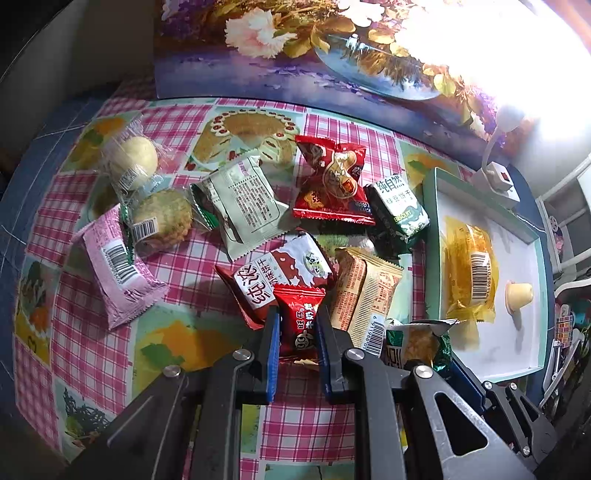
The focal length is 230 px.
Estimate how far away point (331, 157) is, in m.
0.168
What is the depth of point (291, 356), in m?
0.111
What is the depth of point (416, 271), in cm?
20.0
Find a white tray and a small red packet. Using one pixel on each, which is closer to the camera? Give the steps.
White tray: pixel (452, 195), depth ~ 23.3 cm
Small red packet: pixel (298, 302), depth ~ 11.4 cm
Comparison: 11.4 < 23.3
Closer: small red packet
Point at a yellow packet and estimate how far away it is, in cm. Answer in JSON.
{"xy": [471, 262], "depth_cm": 16.5}
